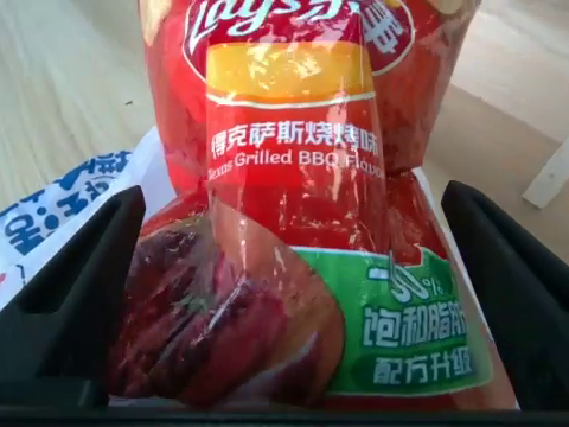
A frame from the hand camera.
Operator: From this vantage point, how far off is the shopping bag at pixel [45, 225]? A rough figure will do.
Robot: 21 centimetres
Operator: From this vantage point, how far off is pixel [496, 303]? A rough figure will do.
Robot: 9 centimetres
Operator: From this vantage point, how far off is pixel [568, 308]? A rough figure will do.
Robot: 8 centimetres
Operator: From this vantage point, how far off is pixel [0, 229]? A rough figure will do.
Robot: 21 centimetres
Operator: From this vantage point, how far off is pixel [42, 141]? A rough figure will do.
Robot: 32 centimetres
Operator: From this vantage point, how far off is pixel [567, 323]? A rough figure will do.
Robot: 7 centimetres
